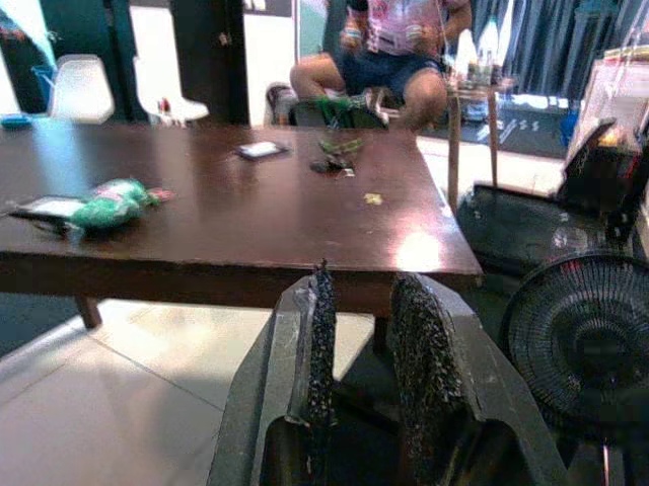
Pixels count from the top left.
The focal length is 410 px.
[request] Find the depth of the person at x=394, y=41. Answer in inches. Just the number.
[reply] 59.1
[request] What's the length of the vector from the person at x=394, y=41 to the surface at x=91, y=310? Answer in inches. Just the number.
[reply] 54.8
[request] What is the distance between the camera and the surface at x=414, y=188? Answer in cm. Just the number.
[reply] 63.4
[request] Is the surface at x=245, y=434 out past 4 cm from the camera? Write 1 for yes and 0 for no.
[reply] 1
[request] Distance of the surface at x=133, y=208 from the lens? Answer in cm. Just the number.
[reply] 51.2
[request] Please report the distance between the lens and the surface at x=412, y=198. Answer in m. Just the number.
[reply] 0.593
